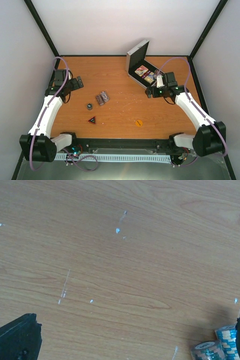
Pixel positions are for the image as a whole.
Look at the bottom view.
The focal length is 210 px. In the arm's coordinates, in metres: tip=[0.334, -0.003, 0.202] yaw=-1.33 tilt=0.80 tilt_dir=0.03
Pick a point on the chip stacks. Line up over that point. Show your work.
Chip stacks: at (217, 359)
Going straight down, the gripper lands at: (108, 326)
Offset right in the picture: about 0.126 m
Offset up in the picture: about -0.038 m
Picture right, in the arm's axes = (cos(yaw), sin(yaw)) = (cos(-1.33), sin(-1.33)) = (0.238, -0.971)
Picture up, in the arm's axes = (-sin(yaw), cos(yaw)) = (0.971, 0.238)
Move = offset right * picture right + offset up * picture up = 0.126 * (0.238, -0.971) + (-0.038) * (0.971, 0.238) = (-0.007, -0.131) m
New position = tip + move = (0.334, -0.003) + (-0.007, -0.131) = (0.327, -0.134) m
Length of the move = sqrt((-0.007)^2 + (-0.131)^2) = 0.131 m
Lined up already (within 0.02 m)? 0.131 >= 0.02, so no
